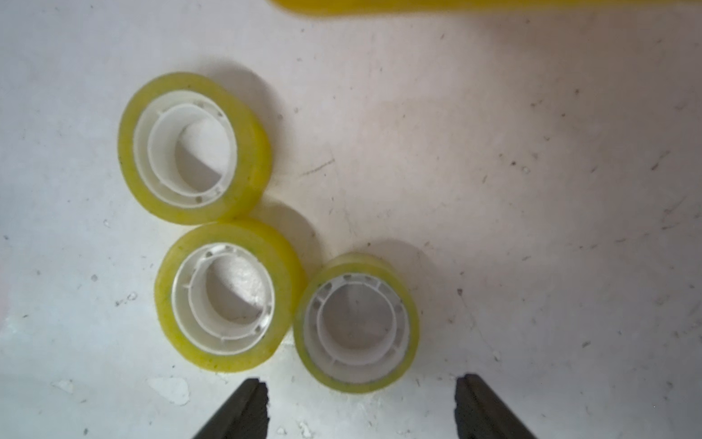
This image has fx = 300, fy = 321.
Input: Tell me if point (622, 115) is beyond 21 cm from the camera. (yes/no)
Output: No.
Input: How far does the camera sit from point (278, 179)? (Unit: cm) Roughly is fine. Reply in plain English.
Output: Looks like 12 cm.
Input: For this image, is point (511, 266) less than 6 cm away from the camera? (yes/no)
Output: No.
